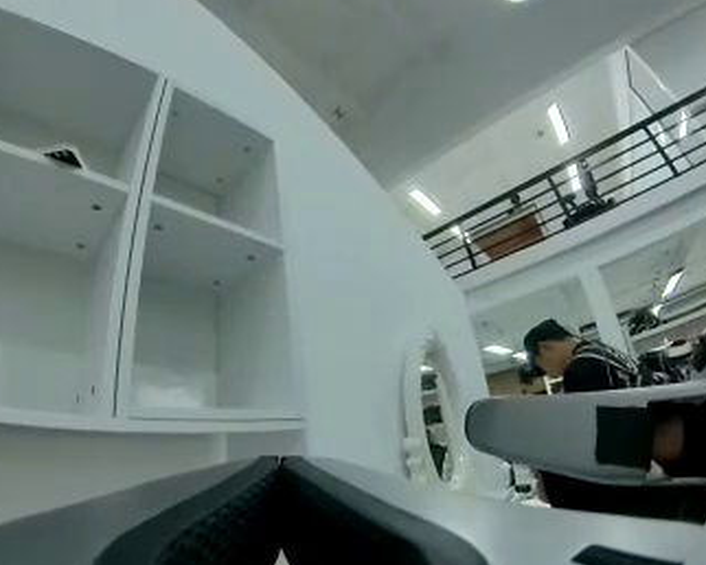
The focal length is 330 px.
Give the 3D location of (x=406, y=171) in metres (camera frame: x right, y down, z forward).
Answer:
(0.757, -1.497, 4.516)

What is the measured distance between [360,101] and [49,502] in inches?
194.12

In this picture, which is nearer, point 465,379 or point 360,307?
point 360,307

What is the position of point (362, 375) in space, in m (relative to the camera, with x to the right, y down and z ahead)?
(0.037, 0.299, 1.061)

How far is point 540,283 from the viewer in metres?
3.703

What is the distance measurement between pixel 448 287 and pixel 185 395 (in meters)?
1.899

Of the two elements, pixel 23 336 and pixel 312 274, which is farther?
pixel 312 274

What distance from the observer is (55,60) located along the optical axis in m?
0.382

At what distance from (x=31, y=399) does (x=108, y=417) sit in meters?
0.243

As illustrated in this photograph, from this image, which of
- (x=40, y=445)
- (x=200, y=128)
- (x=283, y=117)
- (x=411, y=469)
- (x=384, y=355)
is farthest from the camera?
(x=283, y=117)

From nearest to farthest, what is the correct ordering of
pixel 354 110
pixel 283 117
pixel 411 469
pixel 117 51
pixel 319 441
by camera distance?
pixel 117 51 < pixel 319 441 < pixel 411 469 < pixel 283 117 < pixel 354 110

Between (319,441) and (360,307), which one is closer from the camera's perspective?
(319,441)

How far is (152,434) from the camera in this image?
484 mm

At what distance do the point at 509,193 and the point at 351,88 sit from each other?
2.429m

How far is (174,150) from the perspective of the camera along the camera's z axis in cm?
64.7

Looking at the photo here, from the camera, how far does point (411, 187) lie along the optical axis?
504.7 cm

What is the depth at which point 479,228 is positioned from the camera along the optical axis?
14.513 feet

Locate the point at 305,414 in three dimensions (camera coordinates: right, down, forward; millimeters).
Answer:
(-67, 206, 488)

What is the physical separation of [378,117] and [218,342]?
187.18 inches

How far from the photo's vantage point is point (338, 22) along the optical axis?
331.3 centimetres

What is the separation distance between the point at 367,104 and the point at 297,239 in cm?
406.4

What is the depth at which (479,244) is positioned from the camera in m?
4.382

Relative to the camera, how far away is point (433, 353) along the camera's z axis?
4.817ft
